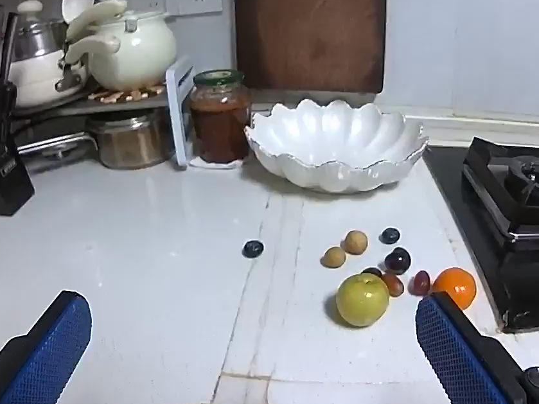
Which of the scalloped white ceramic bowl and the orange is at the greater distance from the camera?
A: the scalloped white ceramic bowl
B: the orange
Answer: A
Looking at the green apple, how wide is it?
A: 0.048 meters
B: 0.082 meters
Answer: A
